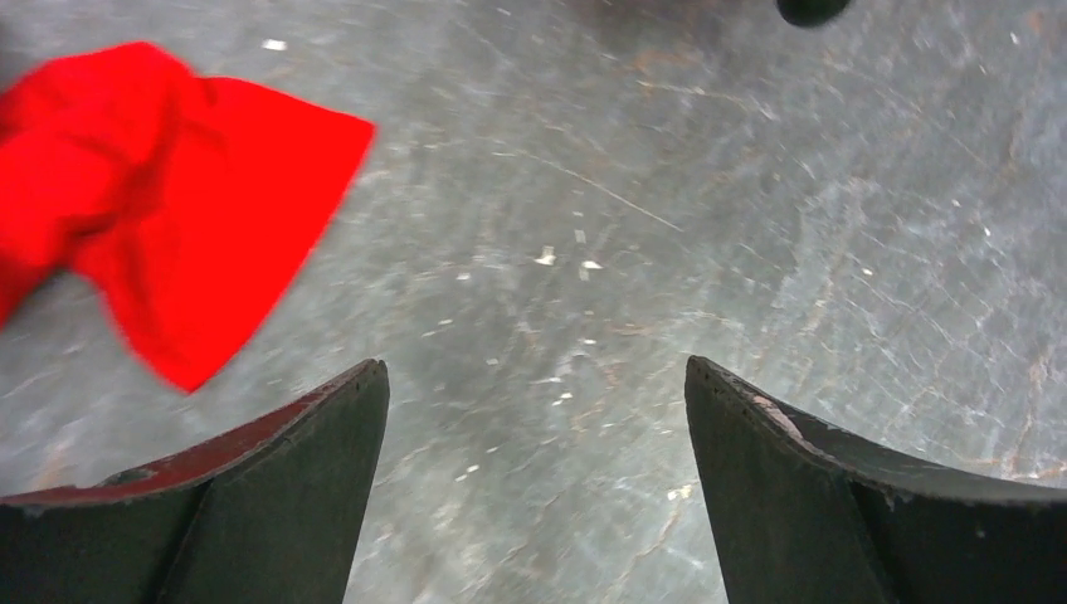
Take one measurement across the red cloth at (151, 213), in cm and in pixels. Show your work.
Real span ≈ 13.5 cm
Endpoints: (114, 317), (200, 78)
Span in pixels = √((200 - 114)² + (317 - 78)²) = 254 px
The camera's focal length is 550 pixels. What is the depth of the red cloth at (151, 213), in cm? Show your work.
Distance = focal length × real span / span in pixels = 550 × 13.5 / 254 = 29.2 cm
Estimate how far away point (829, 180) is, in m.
0.32
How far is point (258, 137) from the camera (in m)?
0.30
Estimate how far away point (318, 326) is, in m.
0.29
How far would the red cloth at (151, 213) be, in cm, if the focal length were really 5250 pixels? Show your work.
Distance = focal length × real span / span in pixels = 5250 × 13.5 / 254 = 279.0 cm
